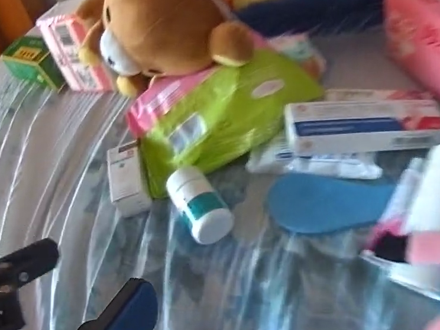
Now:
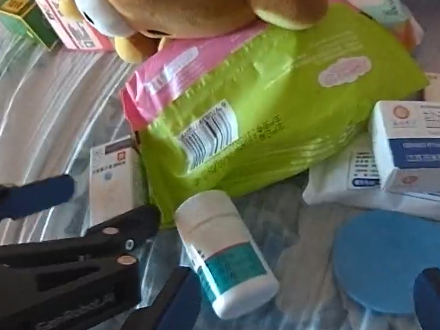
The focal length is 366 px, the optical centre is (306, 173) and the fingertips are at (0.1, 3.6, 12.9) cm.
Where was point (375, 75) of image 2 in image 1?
[286, 89]
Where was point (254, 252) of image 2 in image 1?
[217, 198]
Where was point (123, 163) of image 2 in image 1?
[132, 157]
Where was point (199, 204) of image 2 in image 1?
[181, 174]
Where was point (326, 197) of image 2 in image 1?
[262, 168]
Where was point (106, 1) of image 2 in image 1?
[125, 51]
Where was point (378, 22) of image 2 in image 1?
[291, 58]
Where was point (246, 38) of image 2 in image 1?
[209, 73]
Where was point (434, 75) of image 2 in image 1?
[333, 90]
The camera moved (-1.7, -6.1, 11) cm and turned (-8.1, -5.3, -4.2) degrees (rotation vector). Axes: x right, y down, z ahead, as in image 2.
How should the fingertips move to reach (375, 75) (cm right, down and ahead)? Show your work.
Same point in image 1: (286, 89)
Lens distortion: small
Without the rotation = (286, 89) rotated by (8.1, 5.3, 4.2) degrees = (328, 32)
Parallax in x = 328 - 375 = -47 px
Pixels from centre = 328 - 306 = 22 px
Depth = (focal length · move right - pixels from centre · move ahead) / parallax = (366 · (-1.7) - 22 · 11) / (-47) = (-622.2 - 242) / (-47) = -864.2 / (-47) = 18.4 cm
Right of the camera ≈ 3.6 cm
Down from the camera ≈ -5.1 cm
Offset = (right, down, depth) - fingertips = (3.6, -5.1, 18.4) - (0.1, 3.6, 12.9) = (3.5, -8.7, 5.5) cm
Between the fingers? no
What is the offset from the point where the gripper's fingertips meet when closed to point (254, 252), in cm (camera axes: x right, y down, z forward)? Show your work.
Same point in image 1: (217, 198)
Lens distortion: small
Without the rotation = (217, 198) rotated by (8.1, 5.3, 4.2) degrees = (252, 141)
Parallax in y = 141 - 252 = -111 px
Pixels from centre = 141 - 173 = -32 px
Depth = (focal length · move down - pixels from centre · move ahead) / parallax = (366 · (-6.1) - (-32) · 11) / (-111) = (-2232.6 - (-352)) / (-111) = -1880.6 / (-111) = 16.9 cm
Right of the camera = (x - centre x) · depth / focal length = (254 - 306) · 16.9 / 366 = -2.4 cm
Down from the camera = (y - centre y) · depth / focal length = (252 - 173) · 16.9 / 366 = 3.6 cm
Offset = (right, down, depth) - fingertips = (-2.4, 3.6, 16.9) - (0.1, 3.6, 12.9) = (-2.5, 0.0, 4.0) cm
Between the fingers? no
